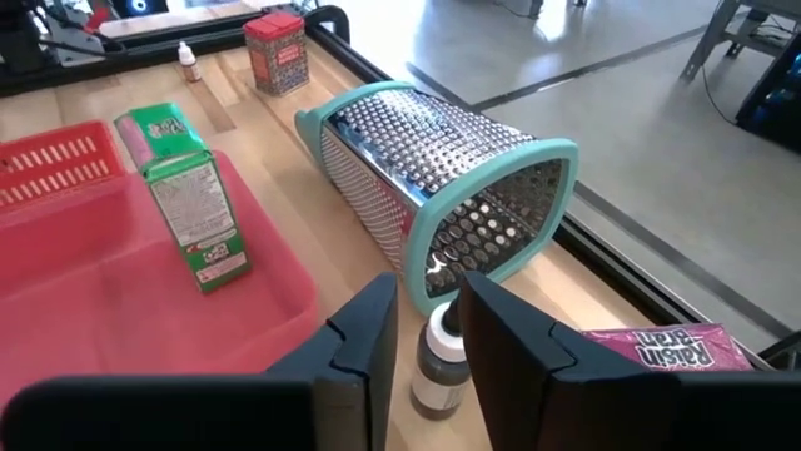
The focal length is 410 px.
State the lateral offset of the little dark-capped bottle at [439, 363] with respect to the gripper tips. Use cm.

It comes to 1.1 cm to the right.

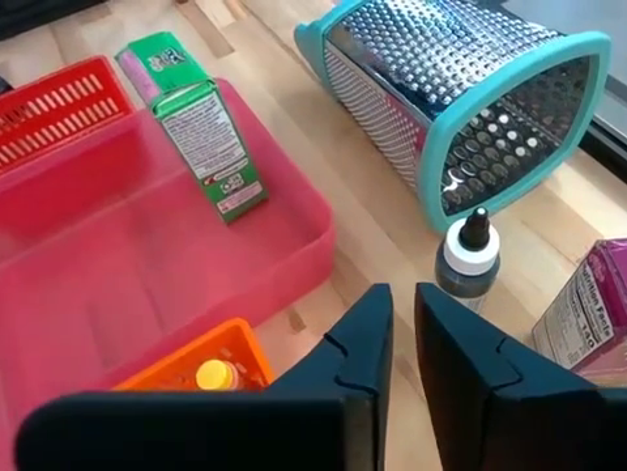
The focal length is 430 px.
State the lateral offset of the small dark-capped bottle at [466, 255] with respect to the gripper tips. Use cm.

It comes to 3.7 cm to the right.

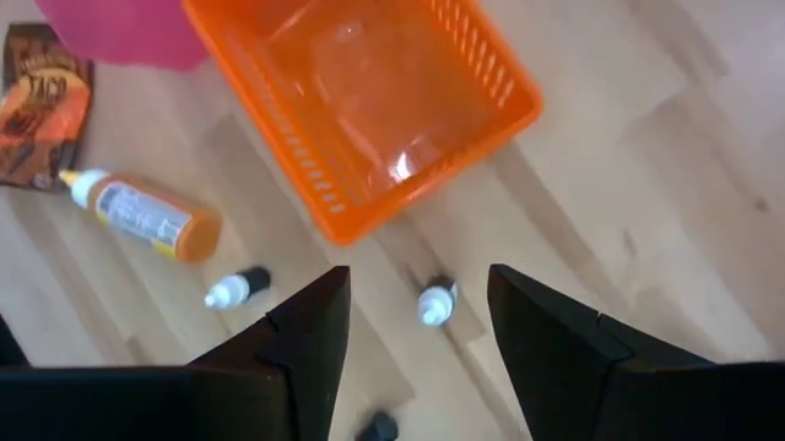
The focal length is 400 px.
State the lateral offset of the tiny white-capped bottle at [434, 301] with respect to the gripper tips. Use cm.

It comes to 1.1 cm to the right.

